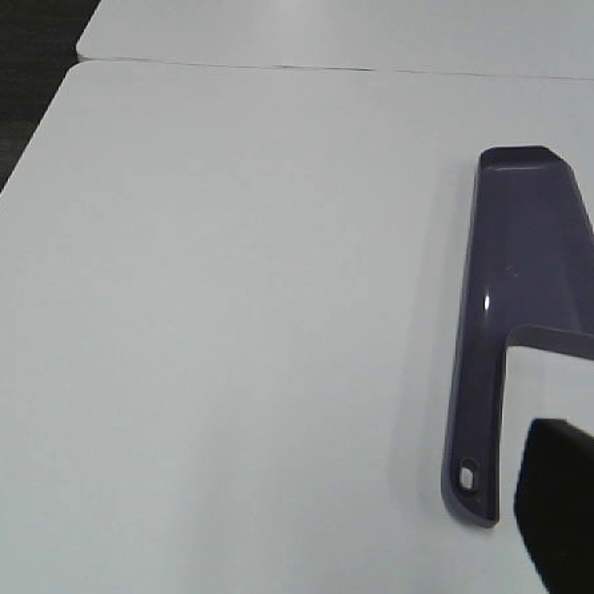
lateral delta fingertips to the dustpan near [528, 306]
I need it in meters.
Right 0.190 meters
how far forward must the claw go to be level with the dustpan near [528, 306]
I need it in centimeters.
31.7 centimeters
